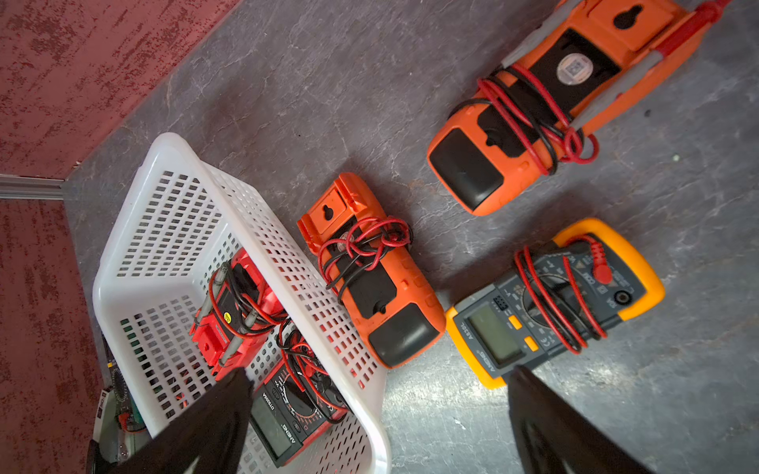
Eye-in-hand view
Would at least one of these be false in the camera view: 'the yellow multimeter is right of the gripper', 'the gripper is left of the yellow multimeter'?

no

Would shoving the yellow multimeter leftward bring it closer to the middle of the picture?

yes

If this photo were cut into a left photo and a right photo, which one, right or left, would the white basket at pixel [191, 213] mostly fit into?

left

